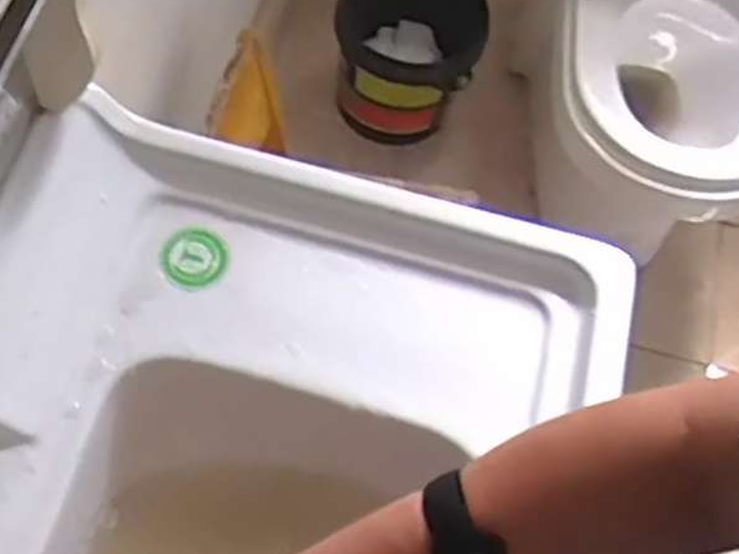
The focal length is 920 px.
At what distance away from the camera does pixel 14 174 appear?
63.6 centimetres

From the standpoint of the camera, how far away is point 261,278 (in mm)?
695

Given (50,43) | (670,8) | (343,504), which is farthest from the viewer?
(670,8)

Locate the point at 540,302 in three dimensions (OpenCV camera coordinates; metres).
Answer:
(0.127, 0.019, 0.709)

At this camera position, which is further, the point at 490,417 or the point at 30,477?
the point at 490,417

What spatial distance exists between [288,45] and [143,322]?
125.9 cm

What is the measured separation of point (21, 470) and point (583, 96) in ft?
3.310

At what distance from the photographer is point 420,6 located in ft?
5.626

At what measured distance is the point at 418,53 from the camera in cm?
179.1

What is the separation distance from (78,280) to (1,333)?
0.241 ft

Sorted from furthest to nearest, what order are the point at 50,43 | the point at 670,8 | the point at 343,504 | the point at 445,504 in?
1. the point at 670,8
2. the point at 343,504
3. the point at 50,43
4. the point at 445,504

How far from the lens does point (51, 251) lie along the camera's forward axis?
0.643m

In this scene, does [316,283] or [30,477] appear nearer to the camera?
[30,477]

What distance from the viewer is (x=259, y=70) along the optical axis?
3.717ft

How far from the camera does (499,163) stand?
5.823 ft

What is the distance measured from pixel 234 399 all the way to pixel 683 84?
3.915 feet

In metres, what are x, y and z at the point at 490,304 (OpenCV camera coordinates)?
(0.090, 0.021, 0.711)

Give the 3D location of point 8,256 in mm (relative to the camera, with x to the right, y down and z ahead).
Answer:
(-251, -14, 616)

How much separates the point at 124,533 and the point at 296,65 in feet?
4.366

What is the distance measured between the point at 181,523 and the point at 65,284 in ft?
0.636

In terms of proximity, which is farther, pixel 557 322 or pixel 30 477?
pixel 557 322

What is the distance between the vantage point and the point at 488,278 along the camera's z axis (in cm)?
71.5

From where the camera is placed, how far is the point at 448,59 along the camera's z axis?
167.0cm
